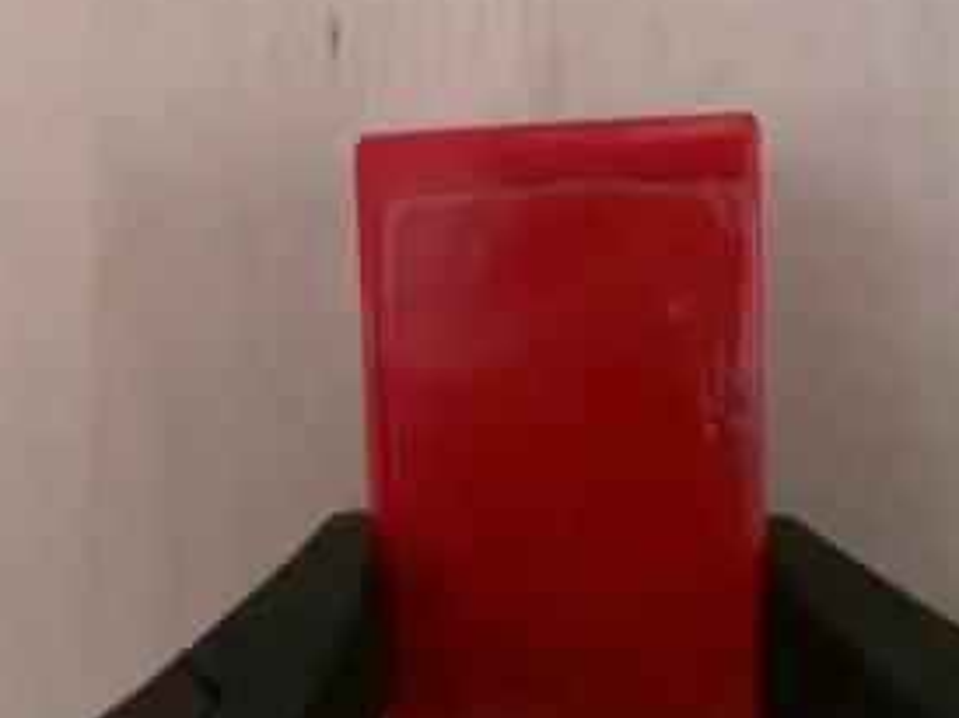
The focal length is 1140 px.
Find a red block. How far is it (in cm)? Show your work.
Location: (561, 236)
Edge pixels: (368, 475), (760, 470)
Size in the image = sqrt((760 - 368)**2 + (475 - 470)**2) = 392 px
True size ~ 3.2 cm
Depth = focal length * true size / size in the image = 1140 * 3.2 / 392 = 9.3 cm
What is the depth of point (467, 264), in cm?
9.2
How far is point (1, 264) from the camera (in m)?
0.120
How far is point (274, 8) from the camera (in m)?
0.113
